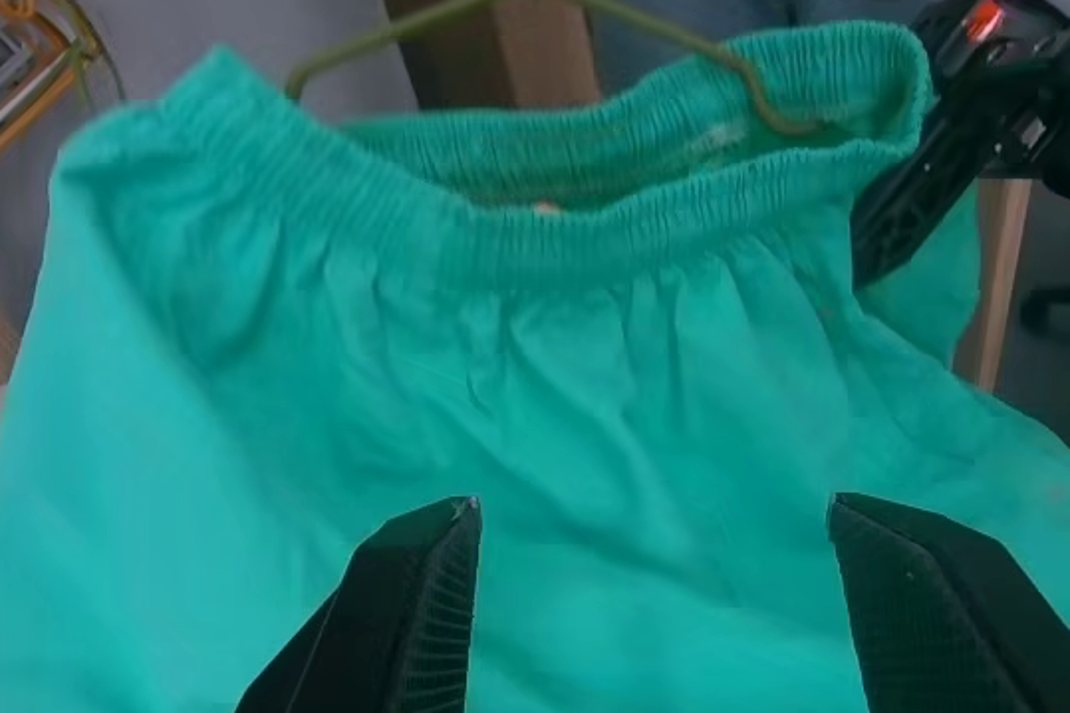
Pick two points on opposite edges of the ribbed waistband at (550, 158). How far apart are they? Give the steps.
Real size ≈ 17.0 cm
Edge pixels: (236, 172), (916, 142)
Size in pixels = √((916 - 236)² + (172 - 142)²) = 681 px
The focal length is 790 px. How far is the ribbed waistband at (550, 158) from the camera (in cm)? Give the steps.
Distance from the camera = focal length × real size / size in pixels = 790 × 17.0 / 681 = 19.7 cm
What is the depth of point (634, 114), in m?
0.210
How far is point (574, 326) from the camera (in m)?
0.208
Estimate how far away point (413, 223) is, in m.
0.186
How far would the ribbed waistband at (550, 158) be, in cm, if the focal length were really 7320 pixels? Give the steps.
Distance from the camera = focal length × real size / size in pixels = 7320 × 17.0 / 681 = 182.7 cm
